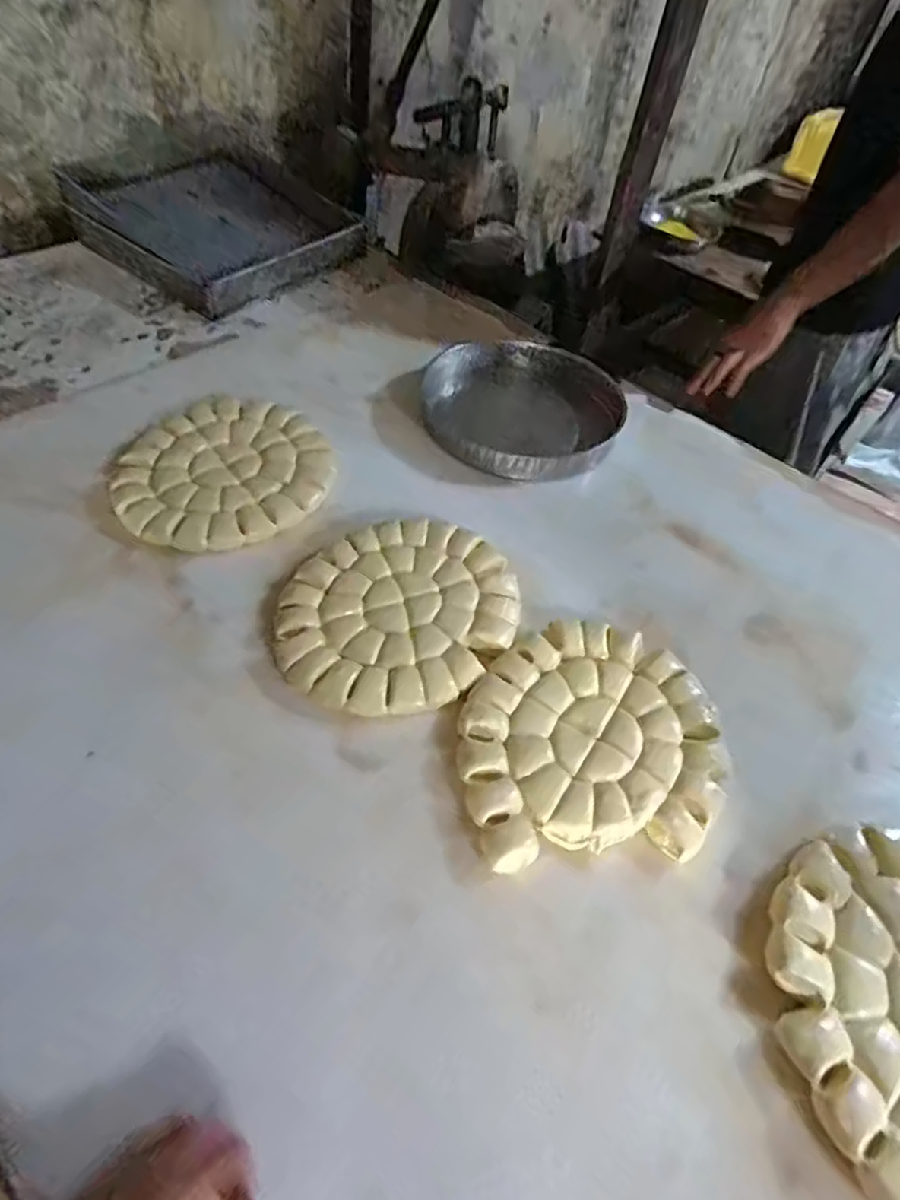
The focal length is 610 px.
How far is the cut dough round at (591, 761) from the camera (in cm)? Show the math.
Edge pixels: (455, 754), (727, 754)
Actual size ≈ 27.8 cm
Size in pixels = 727 - 455 = 272 px
Depth = focal length × actual size / size in pixels = 610 × 27.8 / 272 = 62.3 cm
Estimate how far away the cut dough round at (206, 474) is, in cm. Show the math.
Edge pixels: (108, 474), (335, 474)
Actual size ≈ 30.5 cm
Size in pixels = 335 - 108 = 227 px
Depth = focal length × actual size / size in pixels = 610 × 30.5 / 227 = 82.0 cm
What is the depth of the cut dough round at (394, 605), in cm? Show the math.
Edge pixels: (270, 618), (519, 617)
Actual size ≈ 28.5 cm
Size in pixels = √((519 - 270)² + (618 - 617)²) = 249 px
Depth = focal length × actual size / size in pixels = 610 × 28.5 / 249 = 69.8 cm
